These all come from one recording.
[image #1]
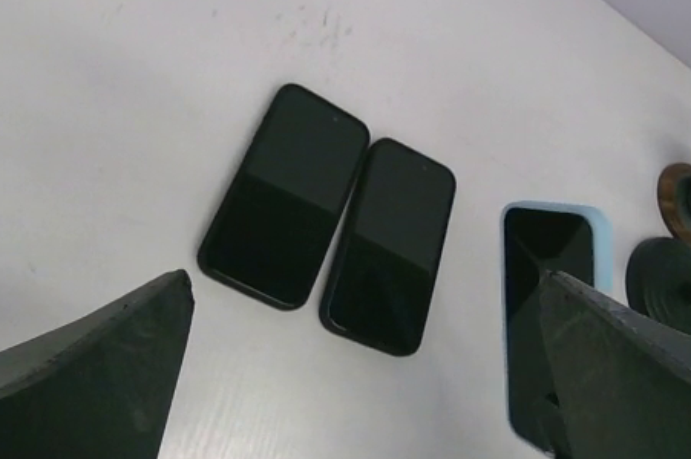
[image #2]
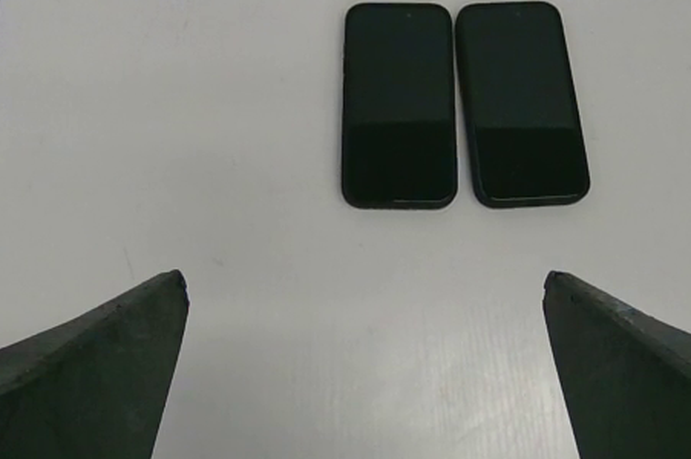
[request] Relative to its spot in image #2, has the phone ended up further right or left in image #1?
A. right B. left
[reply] B. left
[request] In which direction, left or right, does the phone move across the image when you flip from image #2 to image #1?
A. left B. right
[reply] A. left
